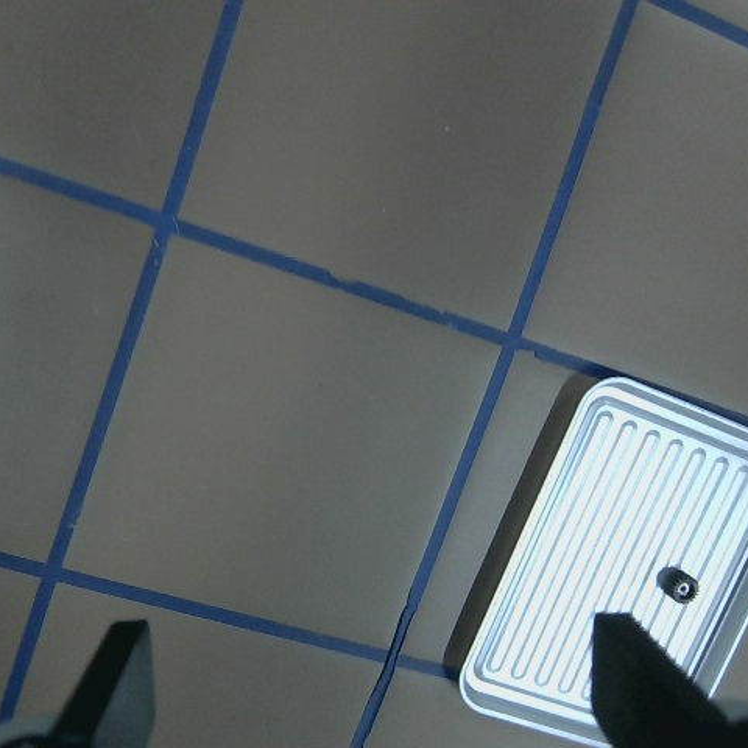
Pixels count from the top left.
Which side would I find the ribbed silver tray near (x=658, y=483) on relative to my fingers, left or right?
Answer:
right
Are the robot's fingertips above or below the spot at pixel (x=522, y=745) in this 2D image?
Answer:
above
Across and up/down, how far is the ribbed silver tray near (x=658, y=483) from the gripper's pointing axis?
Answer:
right 234mm; down 53mm
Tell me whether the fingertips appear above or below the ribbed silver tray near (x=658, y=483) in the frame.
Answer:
below
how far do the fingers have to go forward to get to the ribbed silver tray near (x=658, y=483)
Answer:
around 351mm
